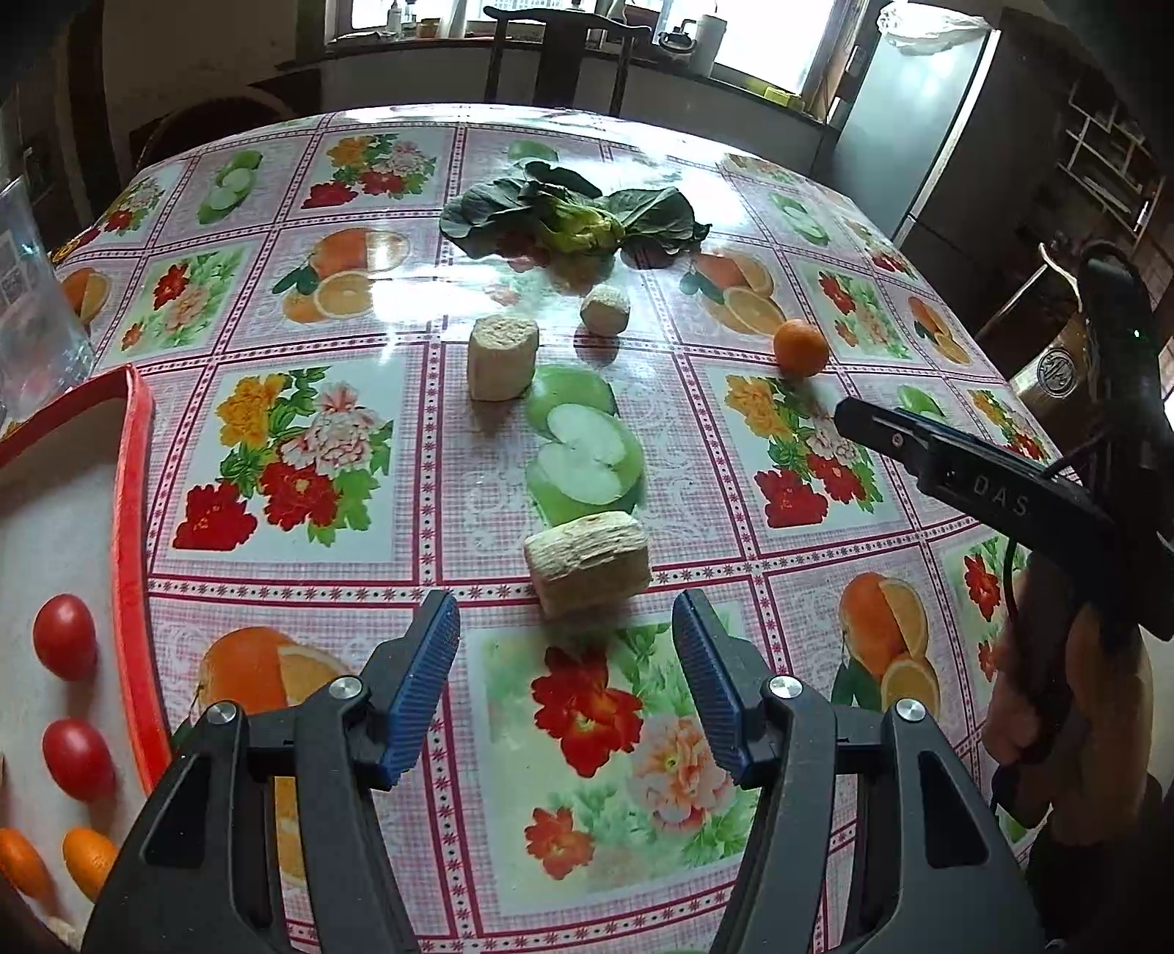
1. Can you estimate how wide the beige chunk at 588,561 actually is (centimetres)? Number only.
3.6
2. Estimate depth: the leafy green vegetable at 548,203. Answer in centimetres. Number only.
24.7
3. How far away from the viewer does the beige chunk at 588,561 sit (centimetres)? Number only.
13.3
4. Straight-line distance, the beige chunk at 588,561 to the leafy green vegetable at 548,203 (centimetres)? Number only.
23.0
